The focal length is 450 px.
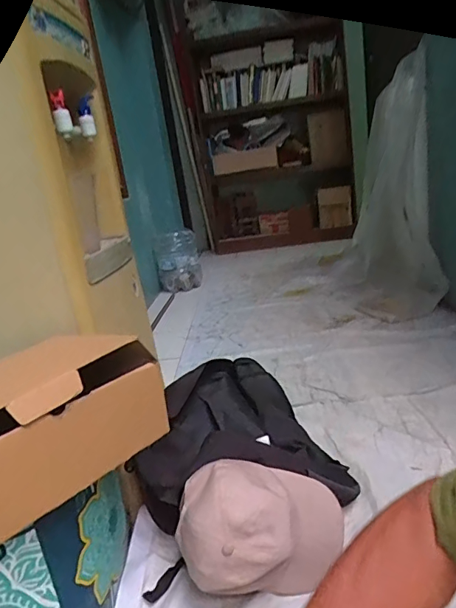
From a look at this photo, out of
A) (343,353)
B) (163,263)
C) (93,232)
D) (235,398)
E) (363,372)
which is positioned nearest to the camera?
(93,232)

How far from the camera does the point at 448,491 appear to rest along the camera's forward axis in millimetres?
338

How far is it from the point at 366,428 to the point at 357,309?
0.85 meters

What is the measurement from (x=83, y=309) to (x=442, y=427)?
2.577 ft

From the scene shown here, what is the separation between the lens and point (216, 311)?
6.815 feet

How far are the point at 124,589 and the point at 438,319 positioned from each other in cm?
130.4

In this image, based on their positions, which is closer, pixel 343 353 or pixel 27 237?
pixel 27 237

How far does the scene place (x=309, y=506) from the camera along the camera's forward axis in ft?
2.23

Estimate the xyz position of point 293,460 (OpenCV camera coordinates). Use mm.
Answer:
(112, 268, 779)

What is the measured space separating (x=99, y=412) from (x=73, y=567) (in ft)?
0.75

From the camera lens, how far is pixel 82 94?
82.3 cm

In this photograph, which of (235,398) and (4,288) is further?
(235,398)

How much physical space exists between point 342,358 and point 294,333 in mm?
274

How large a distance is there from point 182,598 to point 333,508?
270 mm

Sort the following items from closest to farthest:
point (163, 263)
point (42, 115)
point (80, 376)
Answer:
point (80, 376) < point (42, 115) < point (163, 263)

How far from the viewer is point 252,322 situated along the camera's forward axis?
1843mm

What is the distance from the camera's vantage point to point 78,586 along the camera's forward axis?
58.4 centimetres

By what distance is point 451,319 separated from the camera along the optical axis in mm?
1565

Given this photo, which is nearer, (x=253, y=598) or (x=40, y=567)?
(x=40, y=567)

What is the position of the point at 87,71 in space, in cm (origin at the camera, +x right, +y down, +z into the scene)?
(-25.9, -42.9, 83.5)

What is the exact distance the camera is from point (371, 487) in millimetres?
859

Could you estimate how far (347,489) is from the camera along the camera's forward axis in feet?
2.58

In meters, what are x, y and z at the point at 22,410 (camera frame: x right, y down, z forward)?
(-0.203, 0.105, 0.448)
